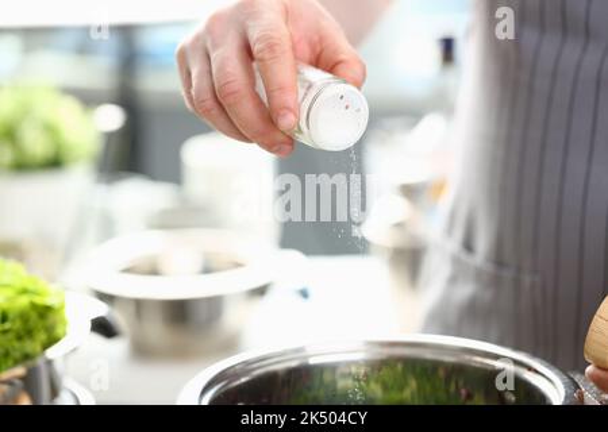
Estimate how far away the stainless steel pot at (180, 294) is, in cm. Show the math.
Endpoints: (84, 278), (300, 278)
Real span: about 23.5 cm
Span in pixels = 300 - 84 = 216 px
Focal length: about 1440 px
Depth = focal length * real span / span in pixels = 1440 * 23.5 / 216 = 156.7 cm
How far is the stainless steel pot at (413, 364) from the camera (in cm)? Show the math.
Endpoints: (177, 397), (591, 397)
Real span: about 29.2 cm
Span in pixels = 591 - 177 = 414 px
Depth = focal length * real span / span in pixels = 1440 * 29.2 / 414 = 101.6 cm
